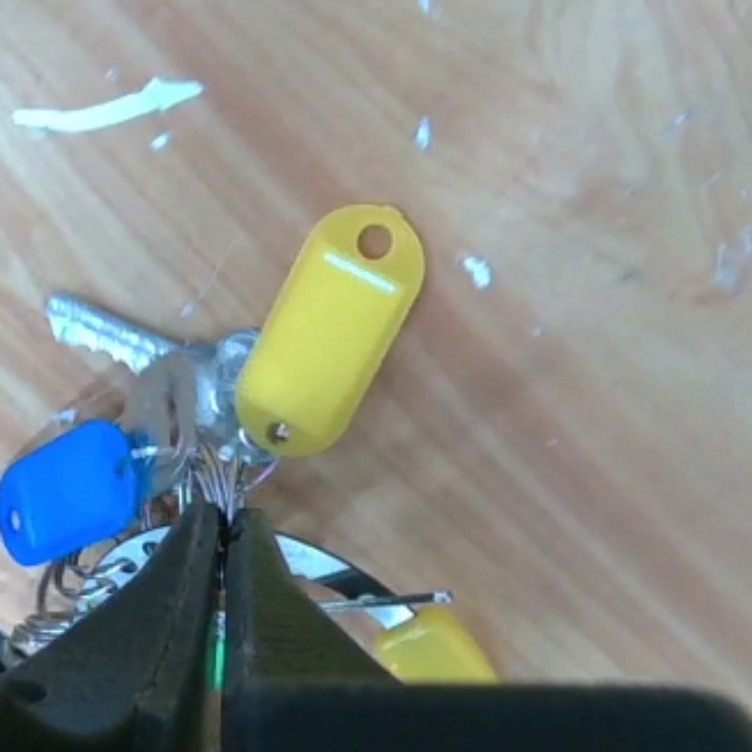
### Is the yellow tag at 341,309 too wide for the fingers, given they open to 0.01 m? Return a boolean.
true

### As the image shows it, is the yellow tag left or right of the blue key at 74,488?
right

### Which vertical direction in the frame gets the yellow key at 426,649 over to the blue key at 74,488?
up

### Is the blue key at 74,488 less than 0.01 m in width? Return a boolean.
false

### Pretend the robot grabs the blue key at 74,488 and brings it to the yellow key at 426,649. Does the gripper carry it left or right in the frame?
right

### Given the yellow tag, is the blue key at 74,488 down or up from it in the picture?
down

